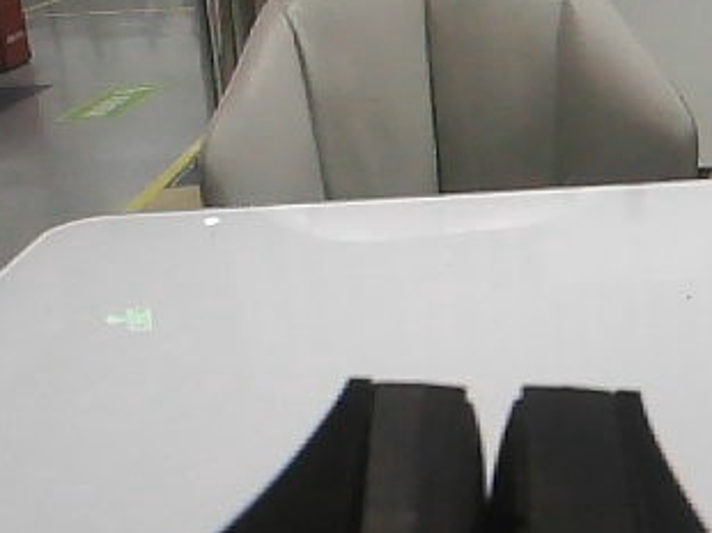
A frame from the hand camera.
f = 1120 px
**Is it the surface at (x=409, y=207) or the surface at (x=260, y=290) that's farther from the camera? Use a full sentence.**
Between the surface at (x=409, y=207) and the surface at (x=260, y=290), the greater distance from the camera belongs to the surface at (x=409, y=207).

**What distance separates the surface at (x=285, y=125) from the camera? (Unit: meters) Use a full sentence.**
The z-distance from the camera to the surface at (x=285, y=125) is 1.127 meters.

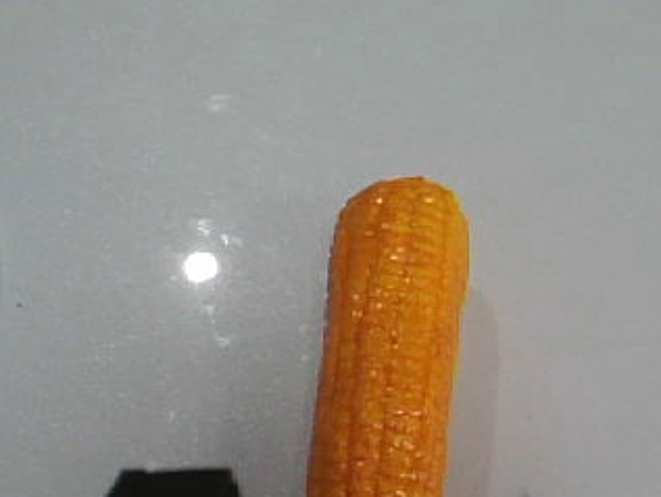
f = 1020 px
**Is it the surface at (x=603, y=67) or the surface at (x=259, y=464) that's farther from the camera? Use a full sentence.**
Between the surface at (x=603, y=67) and the surface at (x=259, y=464), the greater distance from the camera belongs to the surface at (x=603, y=67).

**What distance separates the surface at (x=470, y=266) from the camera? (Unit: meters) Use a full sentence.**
The z-distance from the camera to the surface at (x=470, y=266) is 0.330 meters.

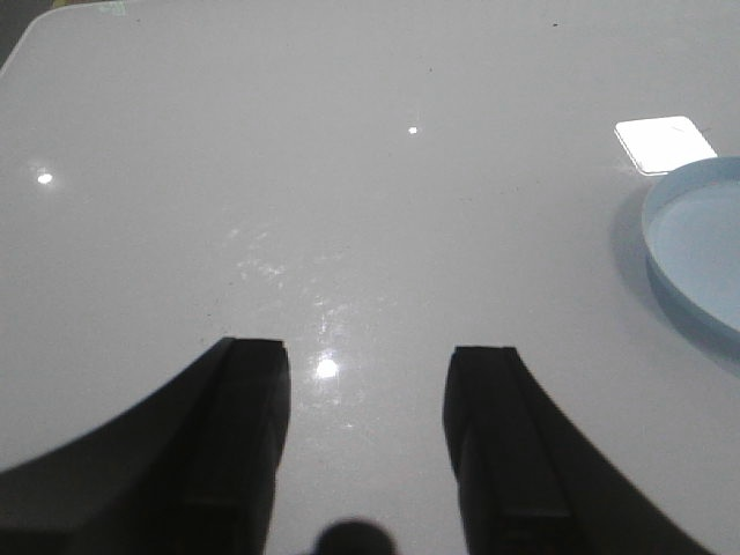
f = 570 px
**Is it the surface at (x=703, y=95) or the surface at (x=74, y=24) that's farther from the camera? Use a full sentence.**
Between the surface at (x=703, y=95) and the surface at (x=74, y=24), the greater distance from the camera belongs to the surface at (x=74, y=24).

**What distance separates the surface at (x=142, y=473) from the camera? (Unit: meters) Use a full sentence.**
The z-distance from the camera to the surface at (x=142, y=473) is 0.071 meters.

